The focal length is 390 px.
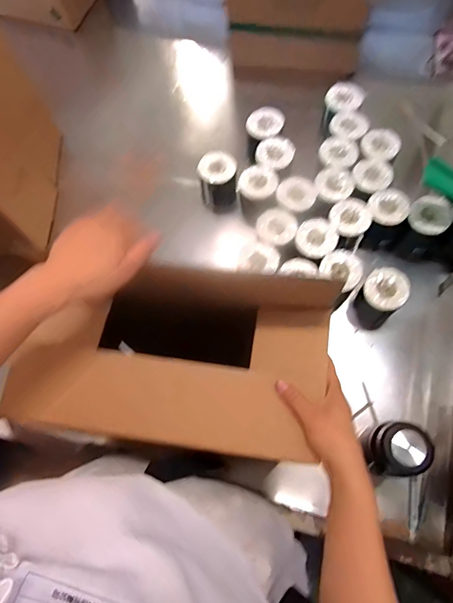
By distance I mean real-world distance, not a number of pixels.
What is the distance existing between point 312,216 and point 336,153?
0.173 metres

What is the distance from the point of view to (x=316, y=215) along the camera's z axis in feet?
3.052

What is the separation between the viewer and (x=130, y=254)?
434mm

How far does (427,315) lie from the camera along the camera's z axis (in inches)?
36.86

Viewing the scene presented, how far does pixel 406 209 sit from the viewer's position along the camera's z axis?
35.02 inches

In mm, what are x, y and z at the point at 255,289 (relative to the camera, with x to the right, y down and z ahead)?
(36, -15, 491)

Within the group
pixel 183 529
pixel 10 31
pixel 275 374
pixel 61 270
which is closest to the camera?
pixel 183 529

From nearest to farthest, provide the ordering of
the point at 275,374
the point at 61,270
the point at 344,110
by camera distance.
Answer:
the point at 61,270, the point at 275,374, the point at 344,110

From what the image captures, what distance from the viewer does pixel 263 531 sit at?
484 millimetres

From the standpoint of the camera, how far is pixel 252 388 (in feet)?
1.603

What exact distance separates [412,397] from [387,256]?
36.9cm

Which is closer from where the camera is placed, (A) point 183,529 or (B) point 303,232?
(A) point 183,529

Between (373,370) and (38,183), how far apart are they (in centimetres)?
98.8

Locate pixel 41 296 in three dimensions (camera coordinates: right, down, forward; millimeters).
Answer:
(-189, -5, 399)

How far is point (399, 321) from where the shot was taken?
100.9 cm

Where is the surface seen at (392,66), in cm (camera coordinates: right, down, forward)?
(53.9, -76.1, 128.1)

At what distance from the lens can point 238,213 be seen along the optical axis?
3.442ft

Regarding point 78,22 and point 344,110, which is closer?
point 344,110

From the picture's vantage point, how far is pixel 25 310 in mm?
395

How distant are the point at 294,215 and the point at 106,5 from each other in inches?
44.14

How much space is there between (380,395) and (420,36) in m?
1.107

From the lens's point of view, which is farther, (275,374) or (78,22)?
(78,22)

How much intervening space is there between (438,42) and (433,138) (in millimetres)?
379
